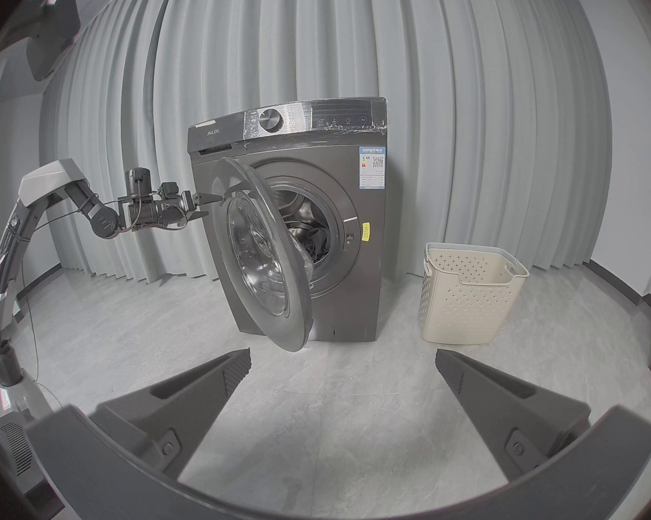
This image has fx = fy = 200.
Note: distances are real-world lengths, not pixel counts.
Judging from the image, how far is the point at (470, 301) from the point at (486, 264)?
~28.1 centimetres

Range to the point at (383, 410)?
~51.9 centimetres

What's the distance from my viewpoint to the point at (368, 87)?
~73.2 centimetres

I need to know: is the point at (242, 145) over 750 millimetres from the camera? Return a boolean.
false

